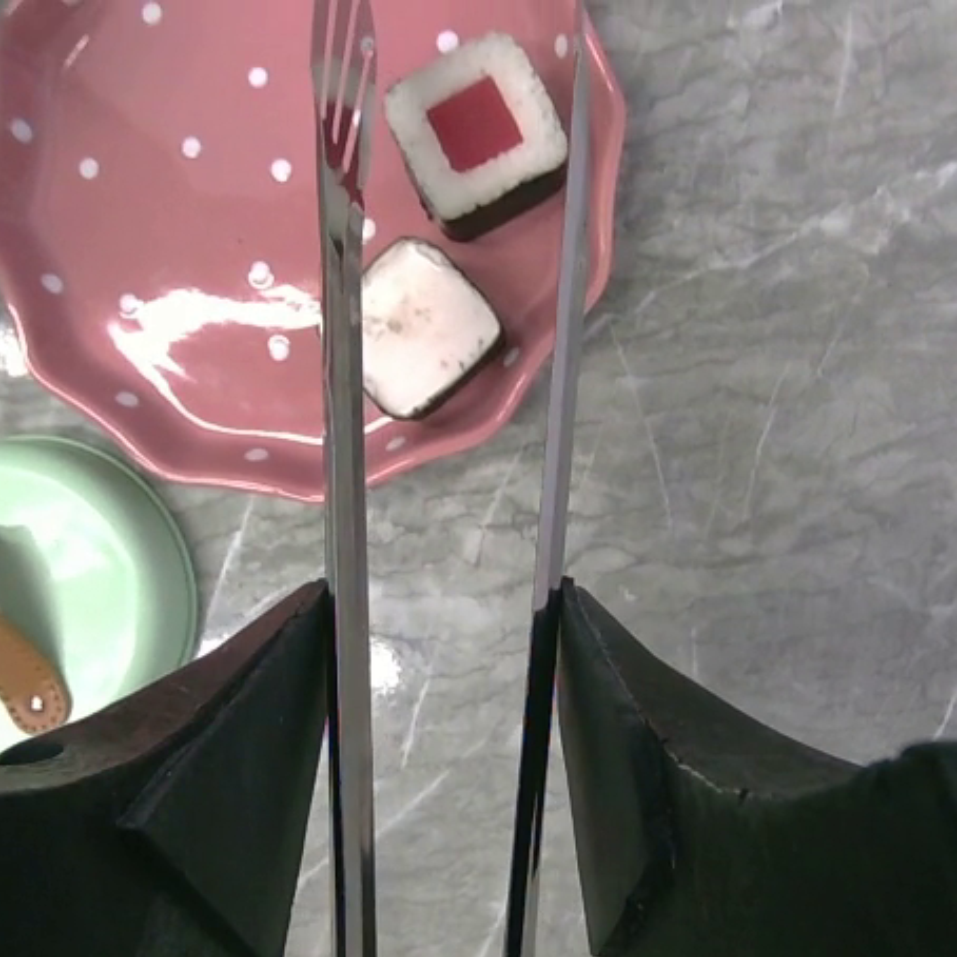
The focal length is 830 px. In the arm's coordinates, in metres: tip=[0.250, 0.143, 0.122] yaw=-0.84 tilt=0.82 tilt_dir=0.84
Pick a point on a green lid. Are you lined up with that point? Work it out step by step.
Green lid: pixel (87, 553)
Where the gripper would land if lowered straight down: (502, 537)
Error right in the image ≈ -0.125 m
Error up in the image ≈ -0.003 m
Image right, in the arm's axes = (cos(yaw), sin(yaw)) = (cos(-0.84), sin(-0.84)) = (0.667, -0.745)
Image up, in the arm's axes = (-sin(yaw), cos(yaw)) = (0.745, 0.667)
Move = error right × image right + error up × image up = -0.125 × (0.667, -0.745) + (-0.003) × (0.745, 0.667) = (-0.086, 0.091) m
Target = tip + move = (0.250, 0.143) + (-0.086, 0.091) = (0.164, 0.234) m
Length of the move = √((-0.086)² + 0.091²) = 0.125 m
Lined up (within 0.02 m)? 0.125 ≥ 0.02, so no
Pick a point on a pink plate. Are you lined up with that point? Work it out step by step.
Pink plate: pixel (144, 180)
Where the gripper would land if lowered straight down: (502, 537)
Error right in the image ≈ -0.111 m
Error up in the image ≈ 0.113 m
Image right, in the arm's axes = (cos(yaw), sin(yaw)) = (cos(-0.84), sin(-0.84)) = (0.667, -0.745)
Image up, in the arm's axes = (-sin(yaw), cos(yaw)) = (0.745, 0.667)
Move = error right × image right + error up × image up = -0.111 × (0.667, -0.745) + 0.113 × (0.745, 0.667) = (0.010, 0.158) m
Target = tip + move = (0.250, 0.143) + (0.010, 0.158) = (0.260, 0.301) m
Length of the move = √(0.010² + 0.158²) = 0.158 m
Lined up (within 0.02 m)? 0.158 ≥ 0.02, so no
